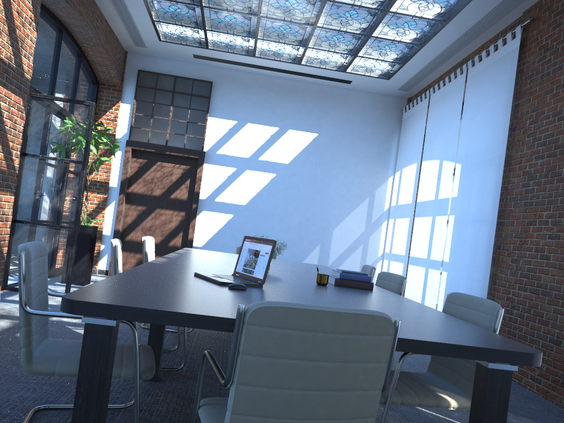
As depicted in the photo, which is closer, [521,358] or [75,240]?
[521,358]

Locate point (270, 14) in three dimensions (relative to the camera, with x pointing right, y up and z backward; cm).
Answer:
(-16, 288, -648)

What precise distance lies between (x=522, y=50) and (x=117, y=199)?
6.66 m

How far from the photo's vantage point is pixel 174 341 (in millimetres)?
4601

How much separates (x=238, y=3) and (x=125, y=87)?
331cm

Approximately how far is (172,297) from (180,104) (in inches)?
289

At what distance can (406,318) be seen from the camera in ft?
7.61

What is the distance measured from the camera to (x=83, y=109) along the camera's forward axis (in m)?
6.12

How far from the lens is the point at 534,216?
4821 millimetres

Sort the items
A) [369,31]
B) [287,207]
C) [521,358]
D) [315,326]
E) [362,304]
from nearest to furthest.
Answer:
[315,326], [521,358], [362,304], [369,31], [287,207]

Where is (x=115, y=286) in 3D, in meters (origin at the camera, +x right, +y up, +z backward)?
(-0.71, -0.24, -2.10)

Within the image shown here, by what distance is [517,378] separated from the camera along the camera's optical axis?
15.6 ft

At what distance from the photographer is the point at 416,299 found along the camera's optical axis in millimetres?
7315

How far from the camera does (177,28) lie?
741 centimetres

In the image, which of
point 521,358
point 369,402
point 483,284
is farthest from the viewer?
point 483,284

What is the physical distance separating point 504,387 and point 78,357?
6.30ft

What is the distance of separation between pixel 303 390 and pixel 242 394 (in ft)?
0.62

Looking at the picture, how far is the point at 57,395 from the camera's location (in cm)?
291

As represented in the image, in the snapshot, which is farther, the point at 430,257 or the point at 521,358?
the point at 430,257

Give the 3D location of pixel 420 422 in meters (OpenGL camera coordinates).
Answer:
(0.93, -1.29, -3.28)

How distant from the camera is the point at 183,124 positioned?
8774mm

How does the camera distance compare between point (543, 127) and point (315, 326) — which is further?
point (543, 127)

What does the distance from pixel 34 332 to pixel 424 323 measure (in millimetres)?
1826
